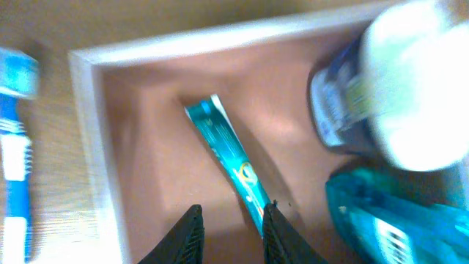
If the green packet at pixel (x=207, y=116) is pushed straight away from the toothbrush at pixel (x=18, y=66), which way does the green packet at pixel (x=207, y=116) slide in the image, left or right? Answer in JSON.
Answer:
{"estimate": "right"}
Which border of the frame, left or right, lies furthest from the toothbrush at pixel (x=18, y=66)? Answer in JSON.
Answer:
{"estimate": "right"}
